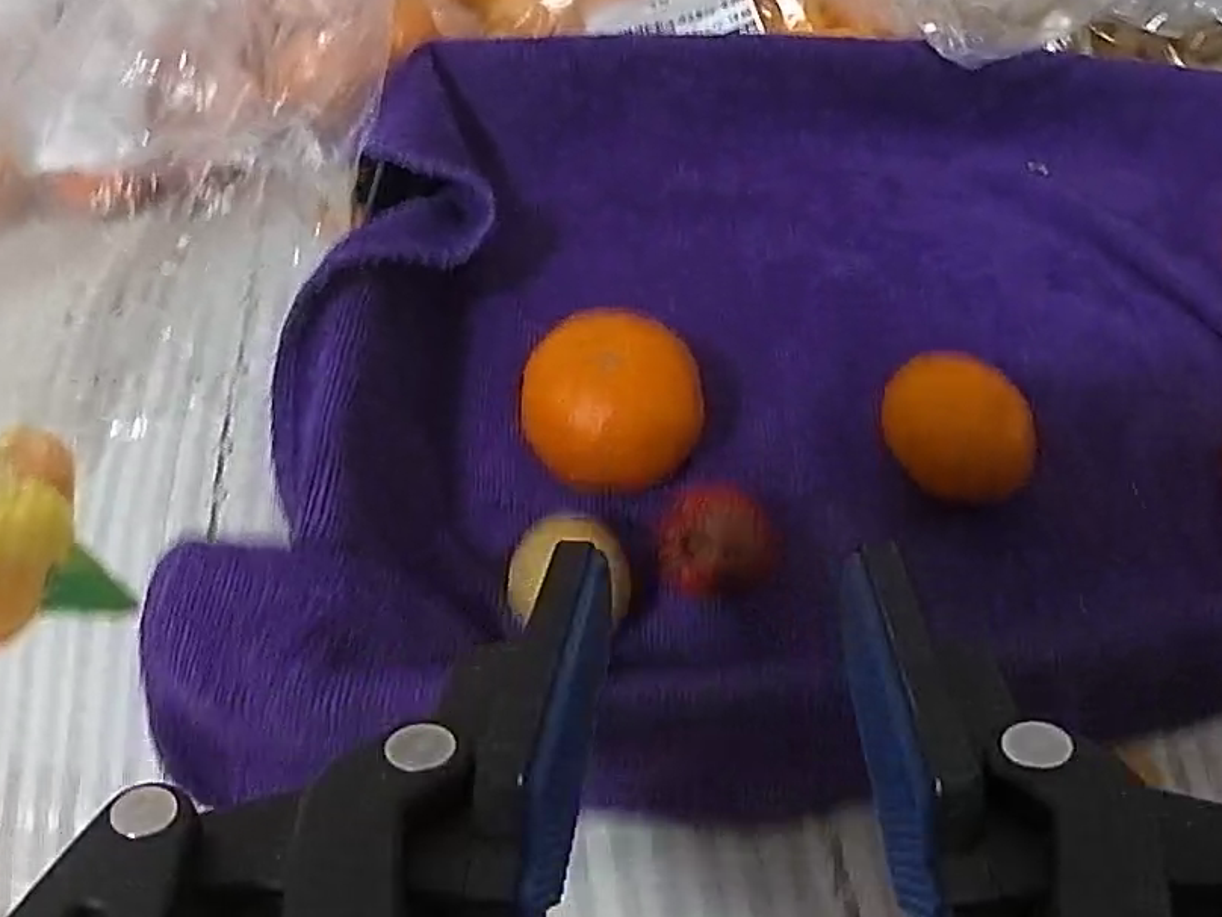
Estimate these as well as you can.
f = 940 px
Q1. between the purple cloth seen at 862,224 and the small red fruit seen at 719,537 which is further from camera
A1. purple cloth

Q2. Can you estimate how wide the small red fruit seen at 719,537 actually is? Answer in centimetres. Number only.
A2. 2.3

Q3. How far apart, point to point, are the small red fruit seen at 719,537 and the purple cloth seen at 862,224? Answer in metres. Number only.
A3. 0.126

